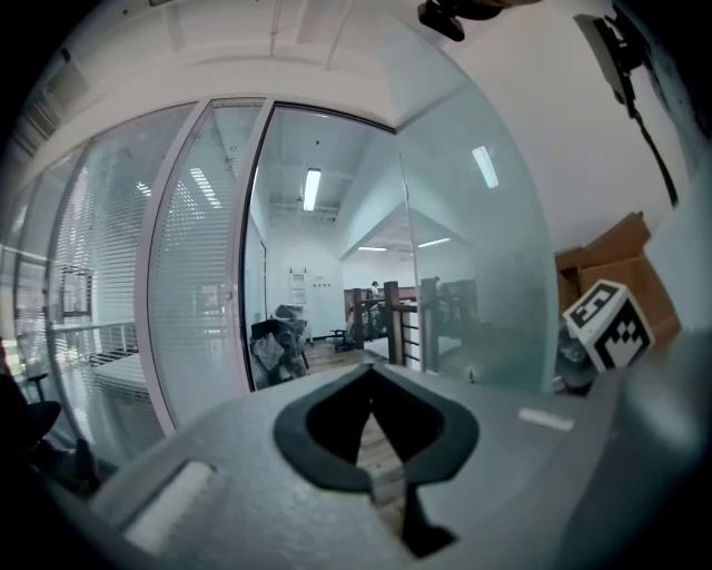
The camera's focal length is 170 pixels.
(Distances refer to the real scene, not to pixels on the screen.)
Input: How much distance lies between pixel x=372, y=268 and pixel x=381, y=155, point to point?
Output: 2.60 m
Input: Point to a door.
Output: x=480, y=277
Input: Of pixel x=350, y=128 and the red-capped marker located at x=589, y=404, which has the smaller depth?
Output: Not visible
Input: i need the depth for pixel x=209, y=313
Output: 0.48 m
